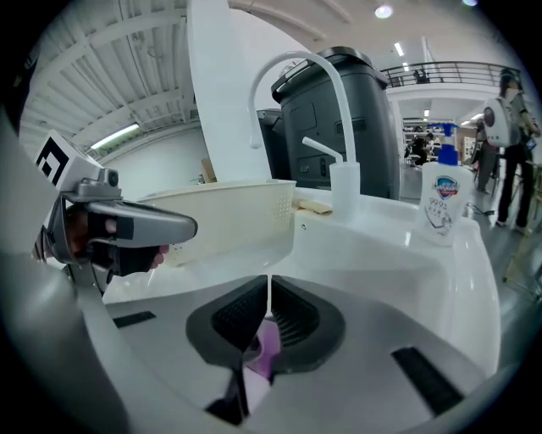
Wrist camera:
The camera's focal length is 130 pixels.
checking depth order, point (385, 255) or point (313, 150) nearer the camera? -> point (385, 255)
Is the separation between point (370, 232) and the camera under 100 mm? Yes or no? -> no
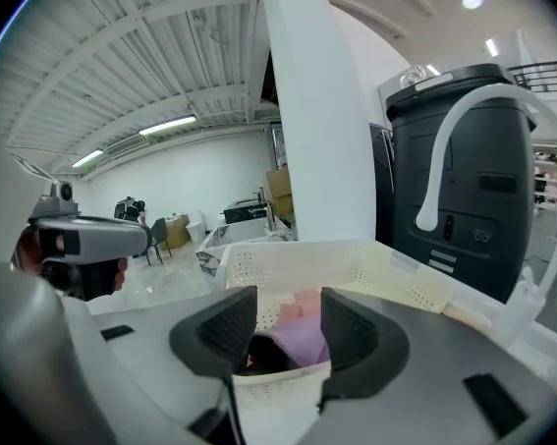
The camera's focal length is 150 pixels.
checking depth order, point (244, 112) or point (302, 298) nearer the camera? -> point (302, 298)
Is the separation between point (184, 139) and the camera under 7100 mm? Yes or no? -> yes
